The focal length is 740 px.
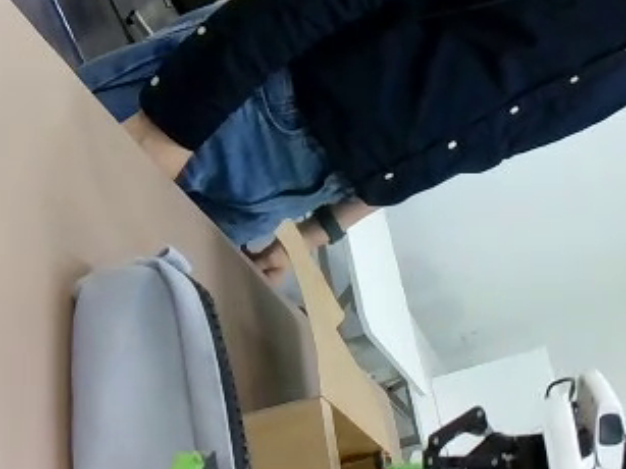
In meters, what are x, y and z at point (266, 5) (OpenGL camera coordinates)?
(-0.049, 0.228, -0.715)

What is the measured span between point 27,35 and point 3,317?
0.699 feet

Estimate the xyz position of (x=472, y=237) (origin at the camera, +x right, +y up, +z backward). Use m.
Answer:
(0.632, -0.012, -2.900)

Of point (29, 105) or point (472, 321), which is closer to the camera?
point (29, 105)

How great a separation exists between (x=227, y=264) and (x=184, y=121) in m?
0.153

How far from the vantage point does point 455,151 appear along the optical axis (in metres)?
0.863

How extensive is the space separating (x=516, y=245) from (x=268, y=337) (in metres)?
2.334

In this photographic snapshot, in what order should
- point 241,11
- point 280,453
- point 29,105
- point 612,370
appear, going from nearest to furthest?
point 29,105
point 280,453
point 241,11
point 612,370

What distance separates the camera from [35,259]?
0.432 meters

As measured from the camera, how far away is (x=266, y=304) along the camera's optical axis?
2.713 feet

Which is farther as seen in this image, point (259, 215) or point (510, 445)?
point (259, 215)

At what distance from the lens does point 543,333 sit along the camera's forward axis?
3.564 metres

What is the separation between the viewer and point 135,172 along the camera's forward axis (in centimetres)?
60.4

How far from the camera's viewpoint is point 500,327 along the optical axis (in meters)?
3.584

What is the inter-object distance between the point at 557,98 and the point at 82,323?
1.994ft

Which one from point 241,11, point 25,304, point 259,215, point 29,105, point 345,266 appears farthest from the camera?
point 345,266

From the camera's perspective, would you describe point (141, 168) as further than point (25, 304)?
Yes

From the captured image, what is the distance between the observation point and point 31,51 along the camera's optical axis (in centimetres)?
48.6

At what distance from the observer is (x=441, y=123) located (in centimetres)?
82.7

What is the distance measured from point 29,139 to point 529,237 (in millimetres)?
2695

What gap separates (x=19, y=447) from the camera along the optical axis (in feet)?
1.180

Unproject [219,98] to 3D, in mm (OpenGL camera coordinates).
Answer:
(-96, 137, -739)

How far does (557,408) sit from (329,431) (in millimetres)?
189
